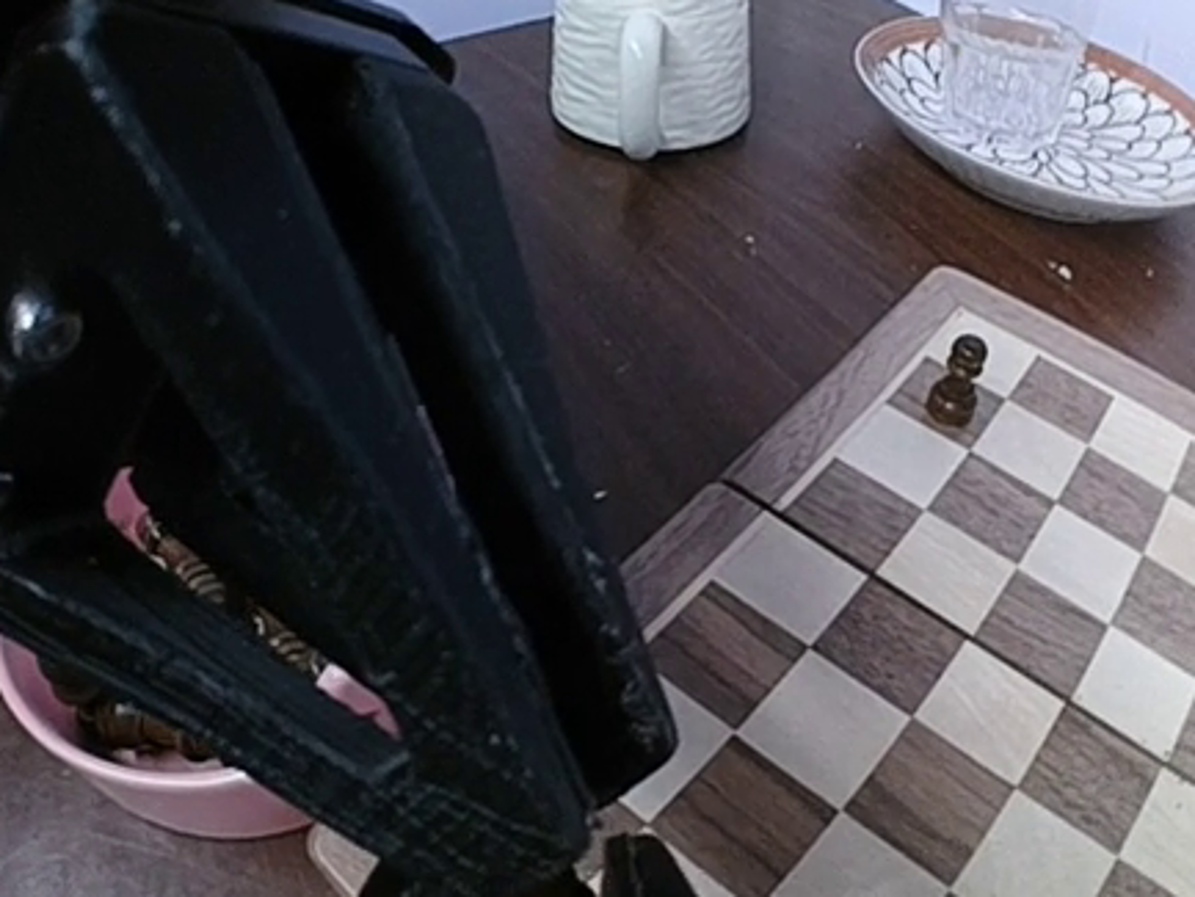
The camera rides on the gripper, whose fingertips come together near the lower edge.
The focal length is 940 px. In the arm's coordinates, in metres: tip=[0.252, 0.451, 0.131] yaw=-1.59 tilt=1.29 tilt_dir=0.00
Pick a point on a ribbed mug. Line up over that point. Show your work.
Ribbed mug: at (652, 42)
Going straight down, the gripper lands at: (528, 881)
Error right in the image ≈ 0.056 m
Error up in the image ≈ 0.346 m
Image right, in the arm's axes = (cos(yaw), sin(yaw)) = (cos(-1.59), sin(-1.59)) = (-0.019, -1.000)
Image up, in the arm's axes = (-sin(yaw), cos(yaw)) = (1.000, -0.019)
Move = error right × image right + error up × image up = 0.056 × (-0.019, -1.000) + 0.346 × (1.000, -0.019) = (0.345, -0.063) m
Target = tip + move = (0.252, 0.451) + (0.345, -0.063) = (0.597, 0.388) m
Distance to move = √(0.345² + (-0.063)²) = 0.351 m
Already lined up (within 0.02 m)? 0.351 ≥ 0.02, so no
